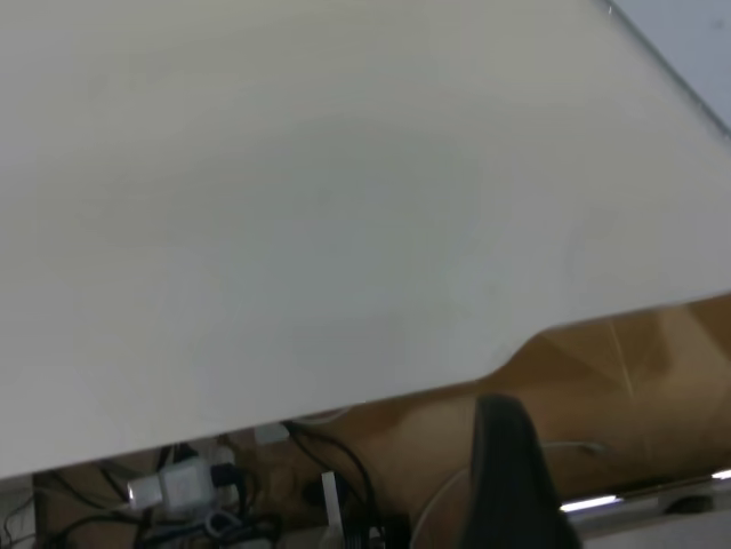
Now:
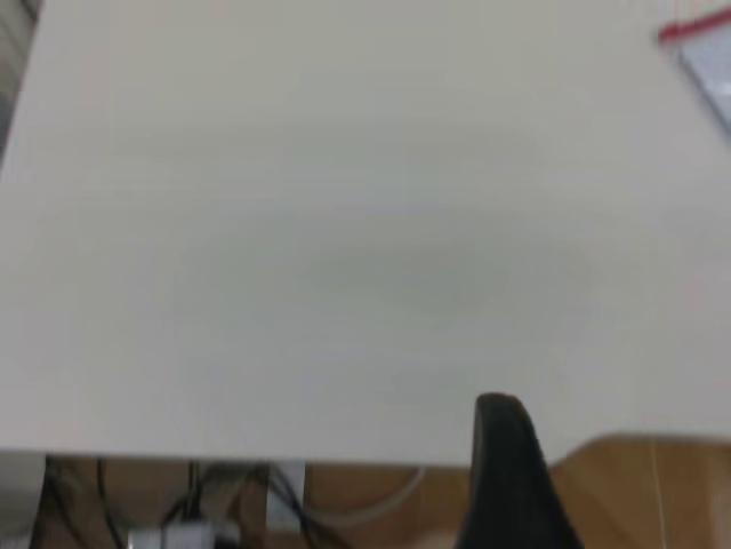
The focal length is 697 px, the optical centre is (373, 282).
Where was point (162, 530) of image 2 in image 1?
[158, 472]
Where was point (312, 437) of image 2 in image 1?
[272, 400]
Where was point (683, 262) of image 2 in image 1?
[589, 142]
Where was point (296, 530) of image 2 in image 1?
[285, 437]
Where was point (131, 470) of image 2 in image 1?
hidden
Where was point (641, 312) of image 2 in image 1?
[557, 203]
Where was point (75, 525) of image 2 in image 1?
[73, 488]
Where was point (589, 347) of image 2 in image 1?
[515, 248]
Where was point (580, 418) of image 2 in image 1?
[518, 319]
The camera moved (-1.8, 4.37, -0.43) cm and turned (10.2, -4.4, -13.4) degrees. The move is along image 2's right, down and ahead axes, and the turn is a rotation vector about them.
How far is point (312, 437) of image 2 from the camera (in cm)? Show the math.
Match in image 1: (272, 400)
Lens distortion: small
Without the rotation = (272, 400) rotated by (-10.2, 4.4, 13.4) degrees = (282, 508)
Shift in y = 508 - 437 = 71 px
Pixels from centre = 508 - 282 = 226 px
Depth = (focal length × move down - pixels from centre × move ahead) / shift = (697 × 4.37 - 226 × (-0.43)) / 71 = (3045.89 - (-97.18)) / 71 = 3143.07 / 71 = 44.3 cm
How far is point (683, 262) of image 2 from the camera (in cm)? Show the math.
Match in image 1: (589, 142)
Lens distortion: small
Without the rotation = (589, 142) rotated by (-10.2, 4.4, 13.4) degrees = (658, 325)
Shift in y = 325 - 262 = 63 px
Pixels from centre = 325 - 282 = 43 px
Depth = (focal length × move down - pixels from centre × move ahead) / shift = (697 × 4.37 - 43 × (-0.43)) / 63 = (3045.89 - (-18.49)) / 63 = 3064.38 / 63 = 48.6 cm
